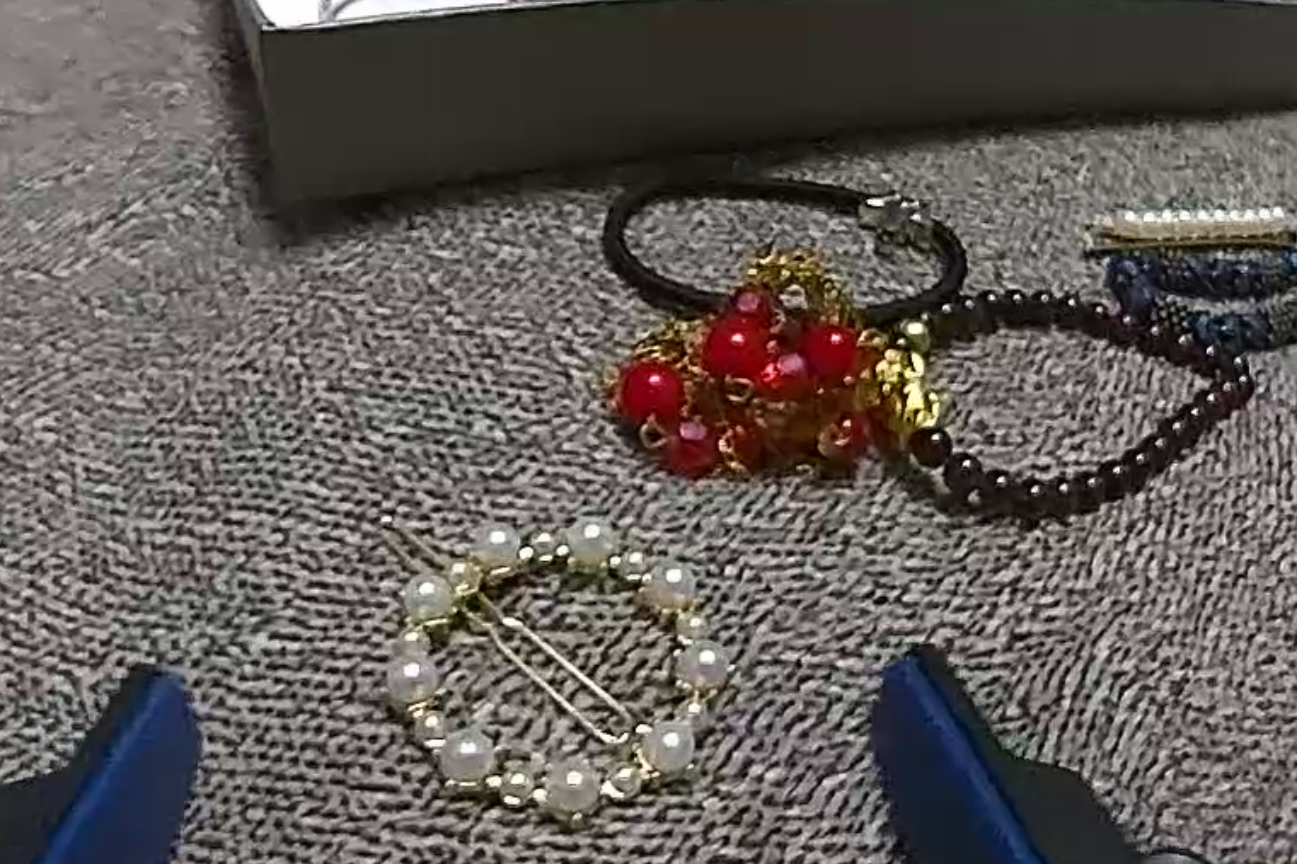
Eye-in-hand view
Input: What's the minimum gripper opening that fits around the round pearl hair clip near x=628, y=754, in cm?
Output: 4.1
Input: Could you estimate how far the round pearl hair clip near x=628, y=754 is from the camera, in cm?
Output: 11.5
